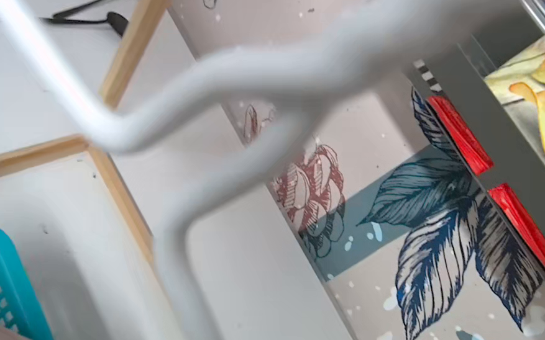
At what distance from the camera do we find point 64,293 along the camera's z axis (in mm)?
426

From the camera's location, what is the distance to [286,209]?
2.363ft

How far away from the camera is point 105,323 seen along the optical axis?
0.436m

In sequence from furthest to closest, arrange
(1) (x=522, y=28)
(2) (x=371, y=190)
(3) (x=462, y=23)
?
(2) (x=371, y=190)
(1) (x=522, y=28)
(3) (x=462, y=23)

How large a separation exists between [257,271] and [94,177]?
0.815 ft

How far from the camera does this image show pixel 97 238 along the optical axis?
47.2 centimetres

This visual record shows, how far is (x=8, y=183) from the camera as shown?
441mm

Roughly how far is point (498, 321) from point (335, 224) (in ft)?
0.826

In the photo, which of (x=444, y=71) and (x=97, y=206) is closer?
(x=444, y=71)

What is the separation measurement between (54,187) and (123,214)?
82 mm

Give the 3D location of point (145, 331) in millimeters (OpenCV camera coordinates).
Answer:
(-139, 165, 458)

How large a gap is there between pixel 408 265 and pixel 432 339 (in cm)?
10.7

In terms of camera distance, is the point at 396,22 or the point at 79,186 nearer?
the point at 396,22

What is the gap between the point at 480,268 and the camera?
22.32 inches

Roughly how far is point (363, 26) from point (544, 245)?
1.253 ft

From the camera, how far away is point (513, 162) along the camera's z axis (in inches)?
13.74

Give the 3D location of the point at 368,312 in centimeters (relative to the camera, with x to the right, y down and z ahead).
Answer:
(15.2, 21.1, 67.2)

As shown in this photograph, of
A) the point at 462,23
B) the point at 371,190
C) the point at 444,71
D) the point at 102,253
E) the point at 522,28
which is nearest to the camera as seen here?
the point at 462,23

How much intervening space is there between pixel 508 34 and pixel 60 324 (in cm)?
52.5

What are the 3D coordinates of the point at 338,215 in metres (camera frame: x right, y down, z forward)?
(0.105, 0.068, 0.674)

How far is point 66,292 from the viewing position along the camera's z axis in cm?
42.6

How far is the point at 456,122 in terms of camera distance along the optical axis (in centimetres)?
38.1

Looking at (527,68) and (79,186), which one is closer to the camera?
(527,68)
